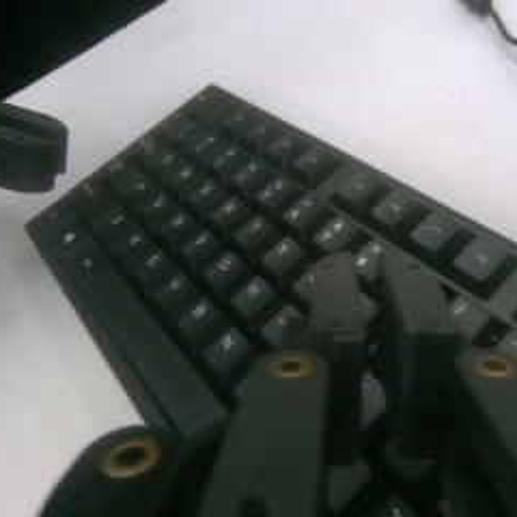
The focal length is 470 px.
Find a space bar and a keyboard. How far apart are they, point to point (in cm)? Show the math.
Space bar: at (186, 403), depth ~ 15.2 cm
Keyboard: at (182, 242), depth ~ 19.9 cm
Difference across the image ~ 5.7 cm
Depth difference = 19.9 - 15.2 = 4.7 cm
Distance = sqrt(difference across the image**2 + depth difference**2) = sqrt(5.7**2 + 4.7**2) = 7.4 cm
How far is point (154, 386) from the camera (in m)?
0.16
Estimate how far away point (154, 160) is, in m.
0.24
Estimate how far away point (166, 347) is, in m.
0.17
